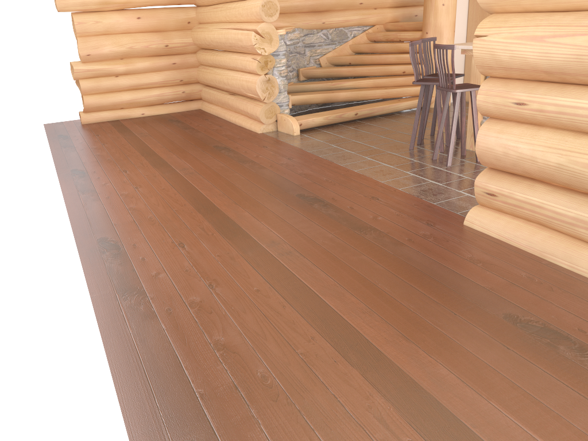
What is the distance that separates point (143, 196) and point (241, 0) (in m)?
4.43

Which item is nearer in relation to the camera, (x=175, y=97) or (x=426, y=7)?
(x=426, y=7)

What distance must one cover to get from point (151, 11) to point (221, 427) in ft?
30.1

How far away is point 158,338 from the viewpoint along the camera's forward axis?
298 centimetres

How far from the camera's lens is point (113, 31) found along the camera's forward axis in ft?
31.0

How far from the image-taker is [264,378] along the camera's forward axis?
259 cm

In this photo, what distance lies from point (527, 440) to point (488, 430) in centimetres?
15

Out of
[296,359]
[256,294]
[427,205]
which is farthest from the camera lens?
[427,205]

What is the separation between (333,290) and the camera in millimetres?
3370

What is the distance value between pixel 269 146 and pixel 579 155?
14.8ft

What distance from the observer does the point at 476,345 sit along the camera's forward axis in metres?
2.75

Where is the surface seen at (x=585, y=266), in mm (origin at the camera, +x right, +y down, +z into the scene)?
(1918, 300, 3351)

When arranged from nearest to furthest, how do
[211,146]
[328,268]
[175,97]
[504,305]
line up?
[504,305] < [328,268] < [211,146] < [175,97]

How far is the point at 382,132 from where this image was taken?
25.0 feet

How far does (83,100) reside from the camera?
983cm

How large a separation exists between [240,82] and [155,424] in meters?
6.74

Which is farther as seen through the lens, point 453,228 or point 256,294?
point 453,228

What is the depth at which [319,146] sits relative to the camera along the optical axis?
7.02 metres

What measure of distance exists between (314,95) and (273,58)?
0.99 metres

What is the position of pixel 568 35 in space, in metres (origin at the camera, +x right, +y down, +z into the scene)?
(1.71, -1.15, 3.17)

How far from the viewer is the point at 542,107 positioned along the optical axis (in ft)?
11.3

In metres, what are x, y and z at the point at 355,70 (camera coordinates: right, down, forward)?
(1.10, -2.71, 9.18)

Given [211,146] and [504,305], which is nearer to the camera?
[504,305]
